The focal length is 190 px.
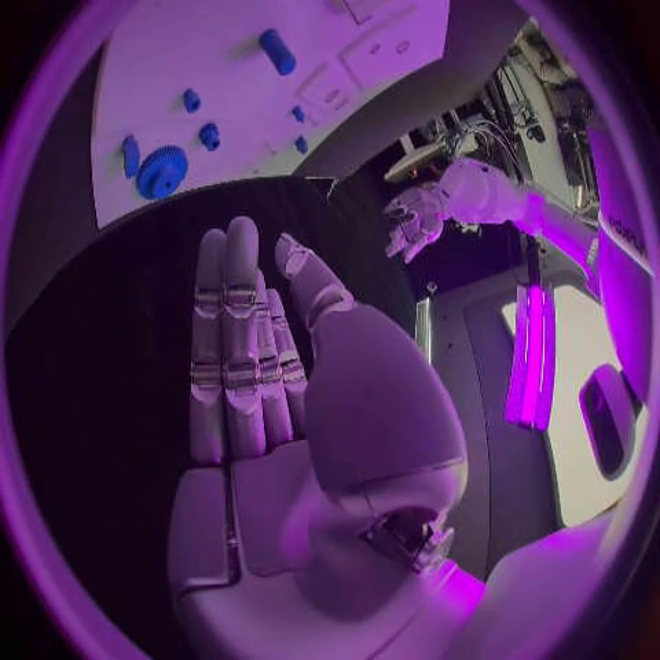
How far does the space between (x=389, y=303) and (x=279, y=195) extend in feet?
4.165

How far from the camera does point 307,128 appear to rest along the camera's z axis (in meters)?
0.247

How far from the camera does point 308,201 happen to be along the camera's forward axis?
983 millimetres

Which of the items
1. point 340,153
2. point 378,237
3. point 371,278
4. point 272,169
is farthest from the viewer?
point 378,237

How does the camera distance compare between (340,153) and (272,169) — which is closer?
(272,169)

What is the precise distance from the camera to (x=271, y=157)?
27.0 cm

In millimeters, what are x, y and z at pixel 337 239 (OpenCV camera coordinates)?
(77, -465, 1144)

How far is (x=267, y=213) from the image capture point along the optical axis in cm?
71.9

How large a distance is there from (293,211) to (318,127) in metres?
0.647

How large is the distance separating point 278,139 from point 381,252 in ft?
5.793

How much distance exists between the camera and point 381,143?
496mm

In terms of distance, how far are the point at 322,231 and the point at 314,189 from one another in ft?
0.912

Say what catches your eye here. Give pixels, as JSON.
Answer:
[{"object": "gear", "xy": [164, 168]}]

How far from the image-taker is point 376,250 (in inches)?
67.02

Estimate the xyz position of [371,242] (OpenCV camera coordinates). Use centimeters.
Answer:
(44.2, -66.2, 165.4)

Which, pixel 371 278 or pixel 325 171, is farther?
pixel 371 278

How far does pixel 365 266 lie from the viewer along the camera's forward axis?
1405 millimetres

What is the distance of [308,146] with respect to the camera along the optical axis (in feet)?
1.009
